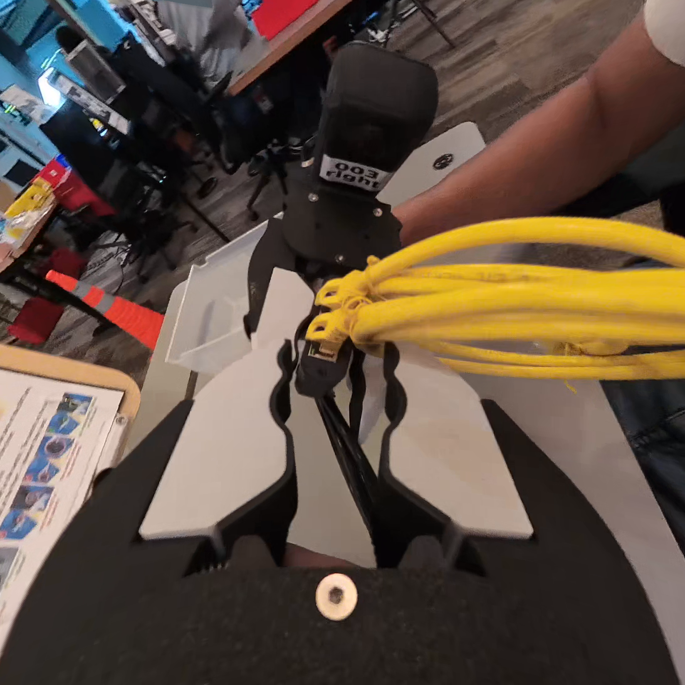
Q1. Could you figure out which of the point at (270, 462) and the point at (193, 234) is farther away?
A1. The point at (193, 234) lies farther out.

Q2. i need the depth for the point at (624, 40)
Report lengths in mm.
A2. Estimated at 294 millimetres.

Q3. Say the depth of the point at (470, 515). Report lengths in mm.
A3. Close to 62 millimetres.

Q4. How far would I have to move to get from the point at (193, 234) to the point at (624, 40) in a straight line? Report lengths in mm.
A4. It comes to 3018 millimetres.

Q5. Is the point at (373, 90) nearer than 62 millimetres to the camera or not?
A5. No.

